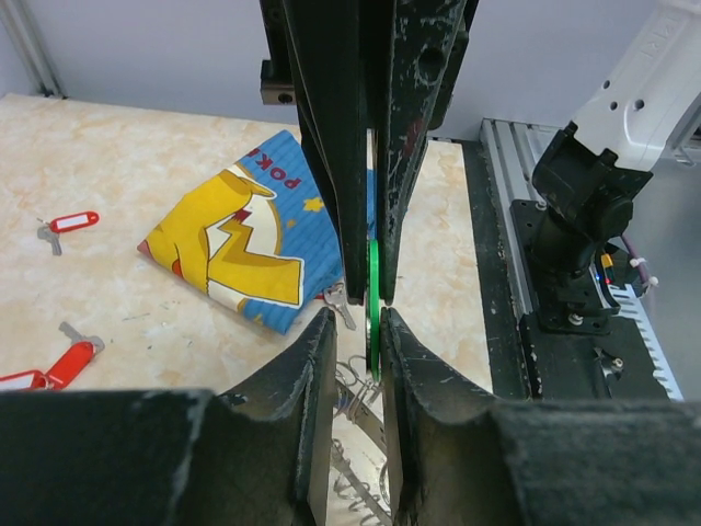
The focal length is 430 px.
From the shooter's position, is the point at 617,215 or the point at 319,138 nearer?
the point at 319,138

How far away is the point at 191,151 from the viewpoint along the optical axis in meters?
0.586

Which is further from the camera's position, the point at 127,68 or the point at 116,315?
the point at 127,68

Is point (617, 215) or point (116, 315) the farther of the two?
point (116, 315)

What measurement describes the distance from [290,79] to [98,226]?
1.339 ft

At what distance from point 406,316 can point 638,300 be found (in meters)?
0.251

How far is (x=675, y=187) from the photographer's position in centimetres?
60.0

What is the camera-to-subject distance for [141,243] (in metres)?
0.442

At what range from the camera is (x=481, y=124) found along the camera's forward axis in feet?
2.294

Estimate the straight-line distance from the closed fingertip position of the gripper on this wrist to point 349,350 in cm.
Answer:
24.8

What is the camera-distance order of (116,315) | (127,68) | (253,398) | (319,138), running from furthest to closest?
(127,68), (116,315), (319,138), (253,398)

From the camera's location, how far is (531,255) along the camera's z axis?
0.469 m

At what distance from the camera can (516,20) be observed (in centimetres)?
58.5

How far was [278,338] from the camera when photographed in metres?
0.394

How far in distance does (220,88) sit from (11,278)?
426 mm

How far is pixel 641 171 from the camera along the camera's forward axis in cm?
35.2

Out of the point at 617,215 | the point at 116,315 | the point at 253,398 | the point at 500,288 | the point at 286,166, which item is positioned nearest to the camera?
the point at 253,398

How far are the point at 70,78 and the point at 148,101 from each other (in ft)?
0.426

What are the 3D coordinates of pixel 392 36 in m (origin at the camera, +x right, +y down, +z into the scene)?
(0.010, -0.060, 0.113)

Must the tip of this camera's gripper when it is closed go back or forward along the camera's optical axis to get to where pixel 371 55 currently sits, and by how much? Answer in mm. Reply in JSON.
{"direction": "back", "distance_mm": 27}

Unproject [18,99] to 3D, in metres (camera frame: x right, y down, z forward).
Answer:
(-0.518, -0.252, 0.649)

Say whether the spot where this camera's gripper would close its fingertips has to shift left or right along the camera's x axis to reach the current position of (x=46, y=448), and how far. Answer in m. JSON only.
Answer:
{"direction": "left", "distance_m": 0.024}

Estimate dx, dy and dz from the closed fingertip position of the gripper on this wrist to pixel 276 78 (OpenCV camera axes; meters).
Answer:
(-0.032, -0.092, 0.018)

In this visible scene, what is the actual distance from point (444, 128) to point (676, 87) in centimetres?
42.3

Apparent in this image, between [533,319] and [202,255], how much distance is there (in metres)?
0.335

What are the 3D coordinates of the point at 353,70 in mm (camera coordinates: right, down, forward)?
(-1, -53, 117)

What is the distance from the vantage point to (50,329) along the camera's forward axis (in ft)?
1.256
